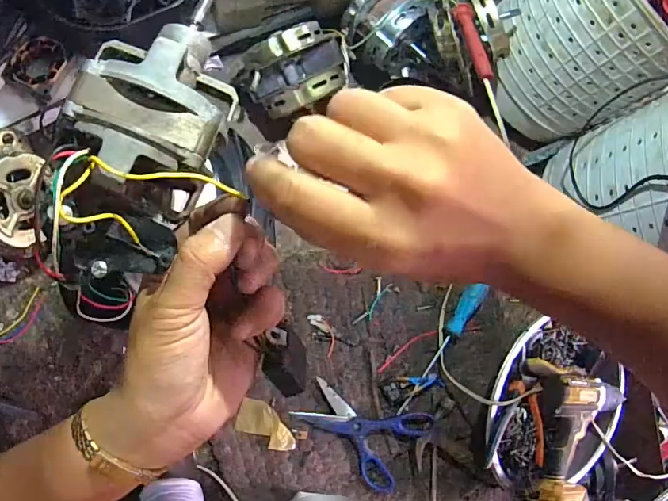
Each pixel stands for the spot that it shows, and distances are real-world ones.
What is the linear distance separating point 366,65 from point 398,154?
54.1 centimetres

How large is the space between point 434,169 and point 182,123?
11.6cm

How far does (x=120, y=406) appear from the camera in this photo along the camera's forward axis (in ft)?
0.703

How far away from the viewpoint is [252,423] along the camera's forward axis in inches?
24.10

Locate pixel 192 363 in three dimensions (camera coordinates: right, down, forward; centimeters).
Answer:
(-6.3, 5.2, 21.3)

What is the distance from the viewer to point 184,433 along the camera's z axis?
0.728 ft

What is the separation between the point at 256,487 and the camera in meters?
0.606

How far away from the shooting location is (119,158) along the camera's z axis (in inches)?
7.83

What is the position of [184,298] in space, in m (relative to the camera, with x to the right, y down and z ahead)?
(-0.065, 0.022, 0.207)

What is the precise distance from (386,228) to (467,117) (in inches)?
2.32

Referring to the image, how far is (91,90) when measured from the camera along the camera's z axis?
19.9 centimetres

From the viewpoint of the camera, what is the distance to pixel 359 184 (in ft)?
0.578

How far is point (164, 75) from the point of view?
20.3 centimetres

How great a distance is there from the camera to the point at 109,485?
0.235 meters

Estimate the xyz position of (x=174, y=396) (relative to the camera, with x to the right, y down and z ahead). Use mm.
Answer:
(-71, 69, 211)
